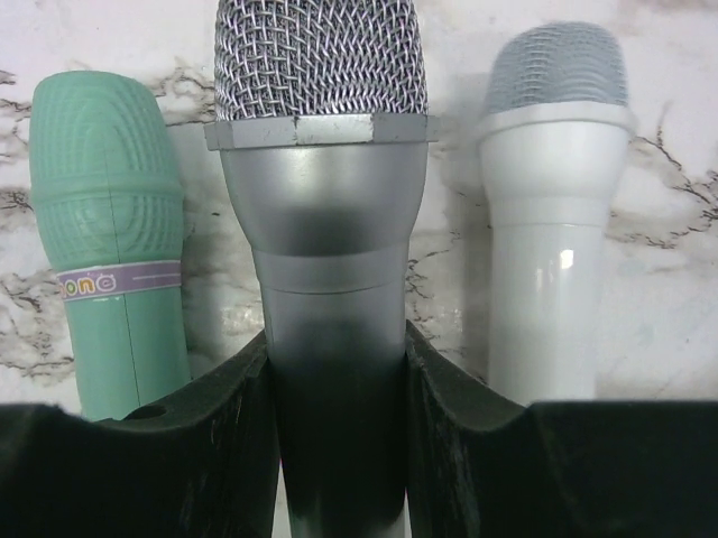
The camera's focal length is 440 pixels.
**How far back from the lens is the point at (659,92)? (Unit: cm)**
17.4

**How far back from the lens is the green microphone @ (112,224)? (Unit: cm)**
13.2

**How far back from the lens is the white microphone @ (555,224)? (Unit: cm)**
14.2

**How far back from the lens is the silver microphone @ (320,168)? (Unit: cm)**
8.4

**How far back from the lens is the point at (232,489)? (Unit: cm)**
7.4

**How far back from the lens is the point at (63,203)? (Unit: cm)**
13.0

